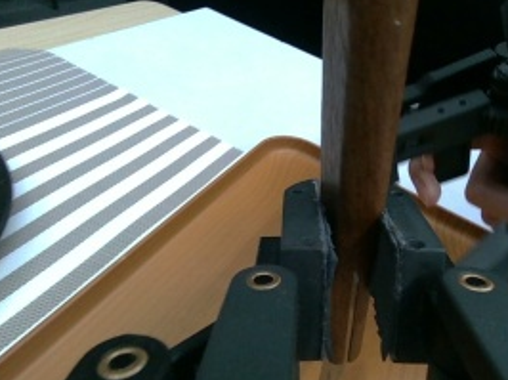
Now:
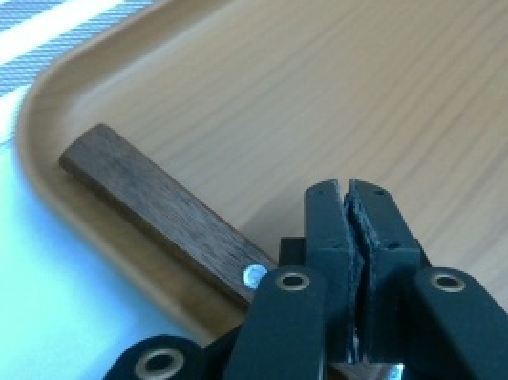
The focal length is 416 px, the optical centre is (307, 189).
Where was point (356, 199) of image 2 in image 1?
on the gripper
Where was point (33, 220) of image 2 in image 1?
out of view
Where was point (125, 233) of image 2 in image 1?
out of view
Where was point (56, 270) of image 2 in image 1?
out of view
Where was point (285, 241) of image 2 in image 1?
on the gripper
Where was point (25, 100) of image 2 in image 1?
out of view
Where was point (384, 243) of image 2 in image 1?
on the gripper
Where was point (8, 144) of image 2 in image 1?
out of view
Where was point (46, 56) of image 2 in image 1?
out of view
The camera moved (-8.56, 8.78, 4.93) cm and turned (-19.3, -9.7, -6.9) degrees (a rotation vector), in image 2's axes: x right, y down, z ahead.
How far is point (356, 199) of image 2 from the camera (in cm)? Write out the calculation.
Same point in image 1: it moves with the camera, so can't triangulate
Estimated depth ≈ 9.4 cm
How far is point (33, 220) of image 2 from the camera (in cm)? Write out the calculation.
Same point in image 1: out of view, so can't triangulate
Estimated depth ≈ 10.9 cm
